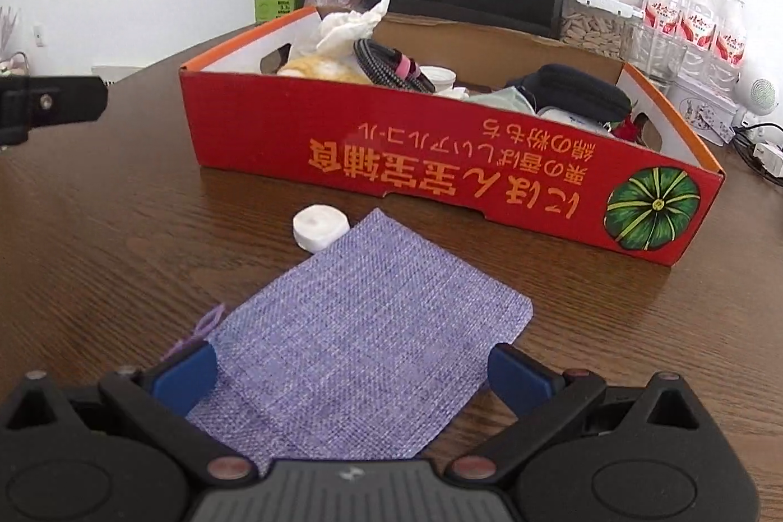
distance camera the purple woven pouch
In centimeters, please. roughly 16.5 cm
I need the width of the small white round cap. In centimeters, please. roughly 2.9 cm
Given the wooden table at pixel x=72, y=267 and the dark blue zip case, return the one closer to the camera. the wooden table
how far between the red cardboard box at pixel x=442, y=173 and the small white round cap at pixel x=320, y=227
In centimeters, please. roughly 7.1 cm
